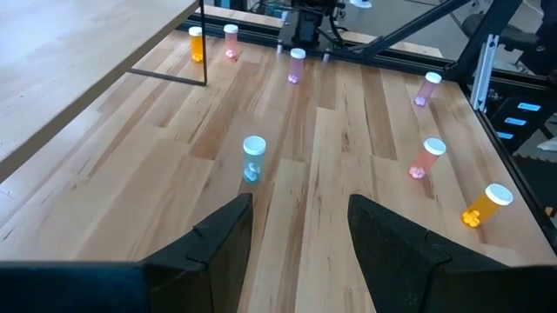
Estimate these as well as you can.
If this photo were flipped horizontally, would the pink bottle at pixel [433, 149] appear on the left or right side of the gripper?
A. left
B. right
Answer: A
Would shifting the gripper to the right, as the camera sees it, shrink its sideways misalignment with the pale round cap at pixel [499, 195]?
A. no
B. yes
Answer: B
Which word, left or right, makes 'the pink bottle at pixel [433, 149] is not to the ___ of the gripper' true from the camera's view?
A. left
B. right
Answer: A
